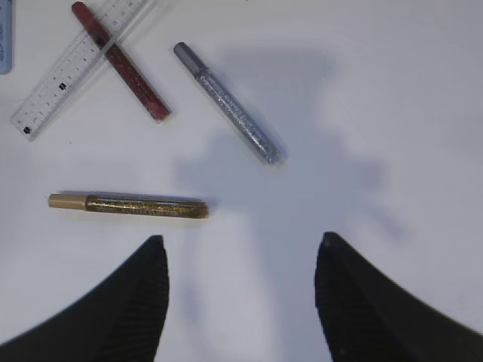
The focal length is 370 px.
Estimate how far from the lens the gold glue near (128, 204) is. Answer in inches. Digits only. 11.7
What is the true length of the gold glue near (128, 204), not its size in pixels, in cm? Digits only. 13.1
